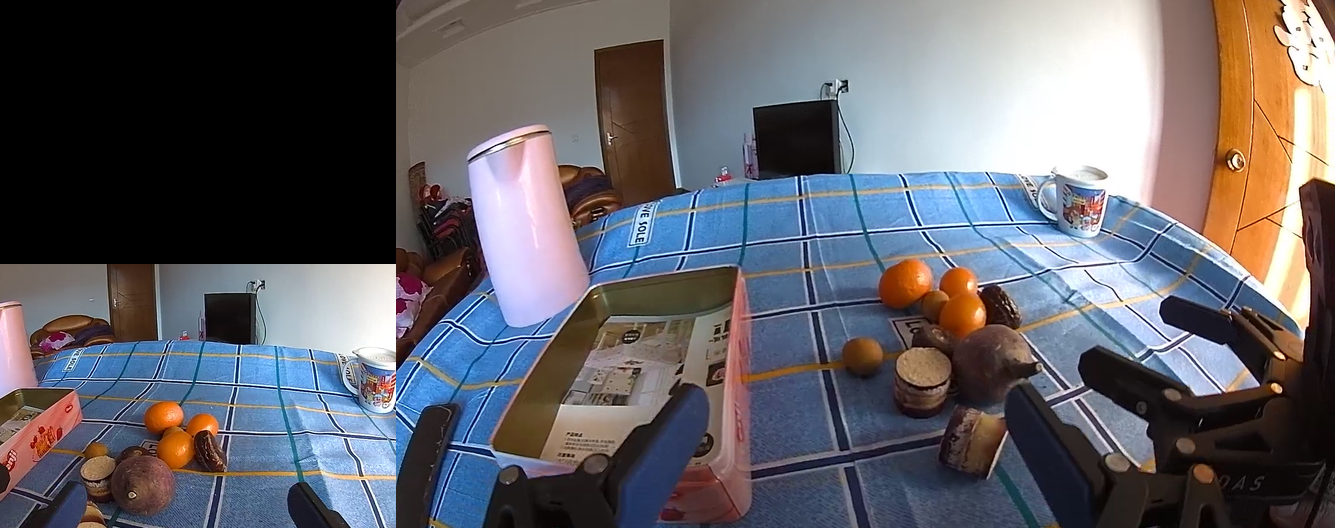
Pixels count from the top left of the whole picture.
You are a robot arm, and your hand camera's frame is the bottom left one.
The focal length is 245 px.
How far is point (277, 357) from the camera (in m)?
0.460
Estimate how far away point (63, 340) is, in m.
3.174
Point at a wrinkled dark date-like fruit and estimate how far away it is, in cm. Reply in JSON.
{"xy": [210, 452], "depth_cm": 22.1}
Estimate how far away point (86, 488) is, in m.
0.194
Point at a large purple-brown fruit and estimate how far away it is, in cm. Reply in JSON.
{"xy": [142, 485], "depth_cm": 16.6}
